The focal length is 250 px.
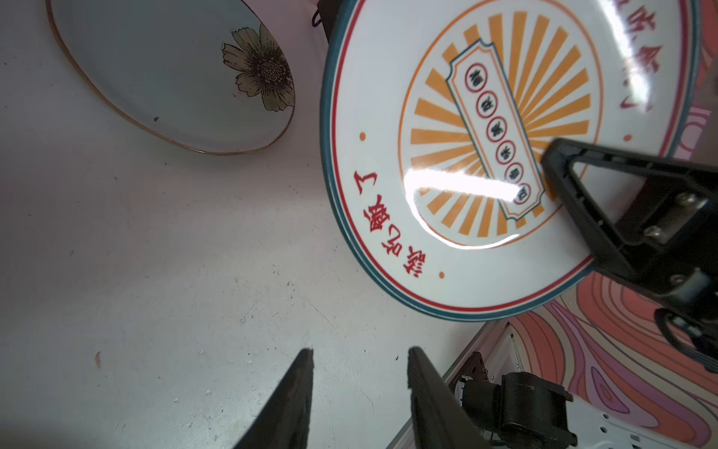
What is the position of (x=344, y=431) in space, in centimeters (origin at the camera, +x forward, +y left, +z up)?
(27.7, 1.8, -21.8)

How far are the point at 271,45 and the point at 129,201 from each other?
0.233m

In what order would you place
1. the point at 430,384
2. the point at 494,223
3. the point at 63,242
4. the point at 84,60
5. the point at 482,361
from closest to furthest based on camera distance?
the point at 430,384 < the point at 494,223 < the point at 63,242 < the point at 84,60 < the point at 482,361

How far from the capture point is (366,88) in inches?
4.23

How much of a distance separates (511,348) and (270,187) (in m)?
0.660

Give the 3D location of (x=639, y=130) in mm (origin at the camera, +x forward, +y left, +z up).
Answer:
(144, -160, 48)

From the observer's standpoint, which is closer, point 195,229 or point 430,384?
point 430,384

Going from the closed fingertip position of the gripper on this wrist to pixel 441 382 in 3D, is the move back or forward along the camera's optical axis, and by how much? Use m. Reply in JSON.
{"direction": "back", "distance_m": 0.020}

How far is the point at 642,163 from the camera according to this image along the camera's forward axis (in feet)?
0.467

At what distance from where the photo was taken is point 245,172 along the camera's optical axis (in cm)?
27.2

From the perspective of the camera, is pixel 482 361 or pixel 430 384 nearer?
pixel 430 384

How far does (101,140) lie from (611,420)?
603 millimetres

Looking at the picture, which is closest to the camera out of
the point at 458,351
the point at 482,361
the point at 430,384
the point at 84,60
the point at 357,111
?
the point at 430,384

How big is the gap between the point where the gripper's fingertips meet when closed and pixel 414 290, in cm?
5.3

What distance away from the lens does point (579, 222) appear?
155 mm

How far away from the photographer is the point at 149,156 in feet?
0.712

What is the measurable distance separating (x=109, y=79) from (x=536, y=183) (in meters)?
0.335

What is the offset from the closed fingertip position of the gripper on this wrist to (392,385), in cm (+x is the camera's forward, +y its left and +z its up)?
(24.3, -4.3, -15.8)

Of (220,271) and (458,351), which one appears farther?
(458,351)

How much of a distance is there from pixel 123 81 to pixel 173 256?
0.486 feet

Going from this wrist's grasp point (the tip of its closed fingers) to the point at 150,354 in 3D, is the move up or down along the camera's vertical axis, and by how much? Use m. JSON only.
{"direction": "down", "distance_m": 0.044}

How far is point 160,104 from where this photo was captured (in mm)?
231

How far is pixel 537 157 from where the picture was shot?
0.148 m

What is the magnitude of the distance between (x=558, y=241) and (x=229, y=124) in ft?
1.016

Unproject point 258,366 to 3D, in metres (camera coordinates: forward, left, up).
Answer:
(0.235, 0.096, -0.128)

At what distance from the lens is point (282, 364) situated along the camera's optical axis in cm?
25.1

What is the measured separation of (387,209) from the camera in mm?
128
